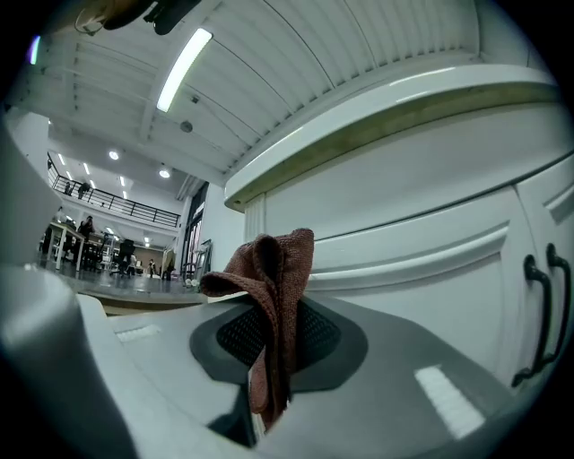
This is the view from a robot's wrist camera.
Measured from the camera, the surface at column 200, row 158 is 246.2 centimetres away.
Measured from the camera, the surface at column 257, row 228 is 19.7 centimetres away.
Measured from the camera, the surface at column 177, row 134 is 177.6 centimetres away.
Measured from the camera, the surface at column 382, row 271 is 9.6 centimetres away.
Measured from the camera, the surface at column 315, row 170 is 16.3 centimetres away.
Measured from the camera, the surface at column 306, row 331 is 7.6 centimetres away.
